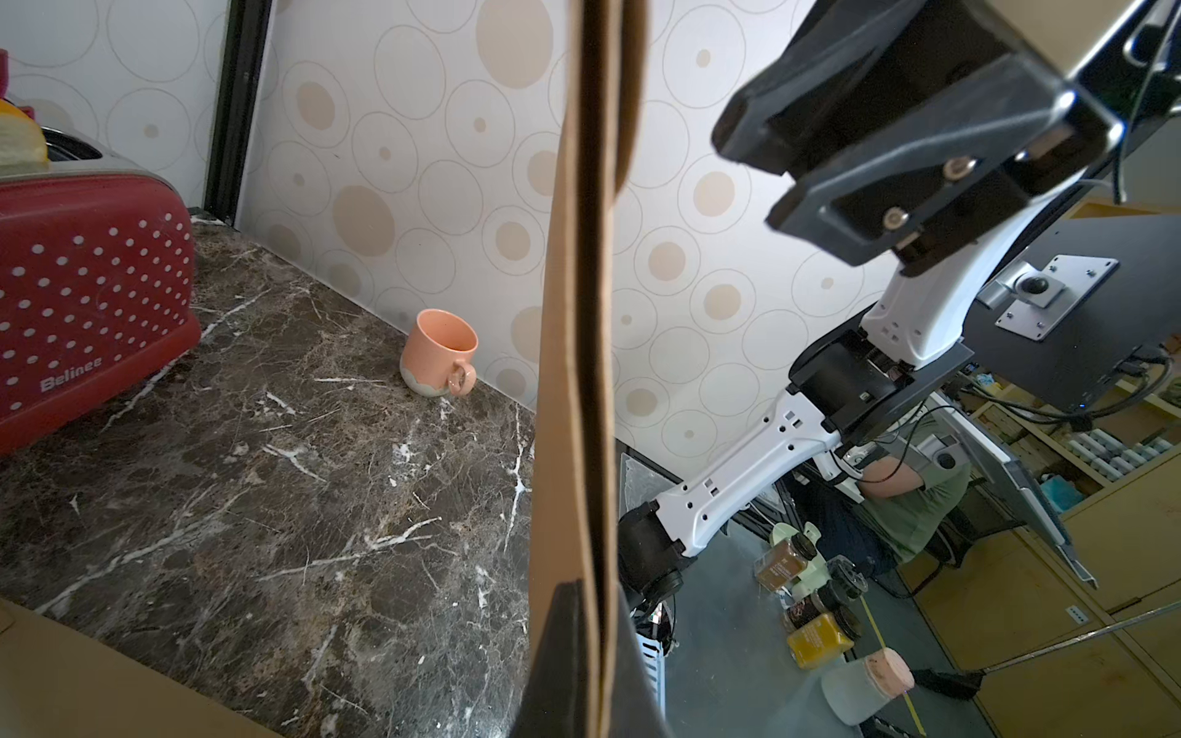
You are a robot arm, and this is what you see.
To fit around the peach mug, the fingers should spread 101 mm.
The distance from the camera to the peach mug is 557 mm.
